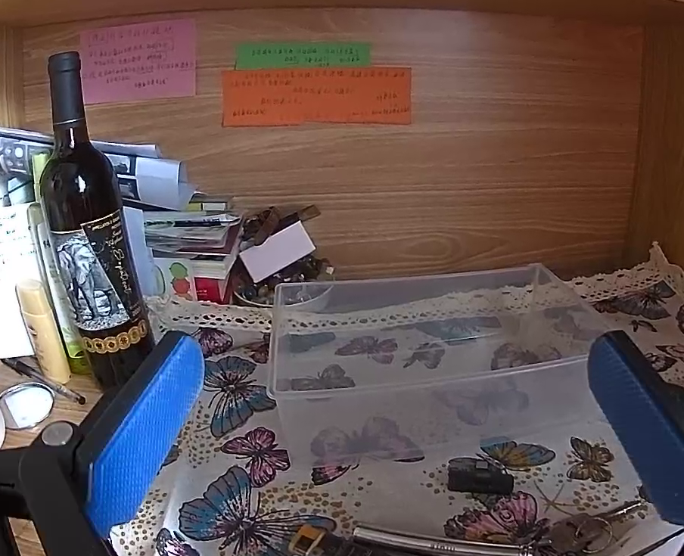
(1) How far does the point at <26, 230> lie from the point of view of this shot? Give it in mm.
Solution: In camera coordinates, the point at <26, 230> has a depth of 361 millimetres.
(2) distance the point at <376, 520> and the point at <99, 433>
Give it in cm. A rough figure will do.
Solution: Measured in 3D, the distance from the point at <376, 520> to the point at <99, 433> is 23 centimetres.
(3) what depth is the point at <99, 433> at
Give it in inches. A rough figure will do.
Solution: The distance from the camera to the point at <99, 433> is 3 inches.
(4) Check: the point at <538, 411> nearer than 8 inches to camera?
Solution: No
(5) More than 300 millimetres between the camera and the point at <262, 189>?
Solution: Yes
